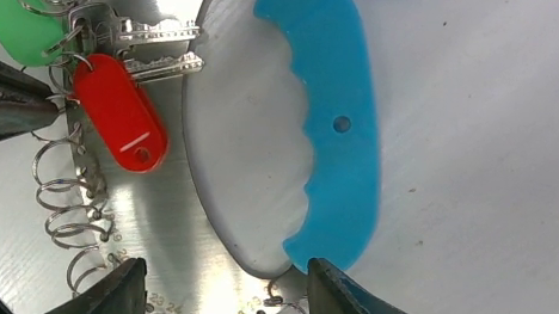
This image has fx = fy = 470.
To set a sponge in the opposite half of the image from the red-tagged key at (122,114), should the robot put it in the left or right half?
Options: left | right
right
If you edit the photo so the red-tagged key at (122,114) and the green tag at (24,32) trade places, would the red-tagged key at (122,114) then be on the left or right of the green tag at (24,32)?
Options: left | right
left
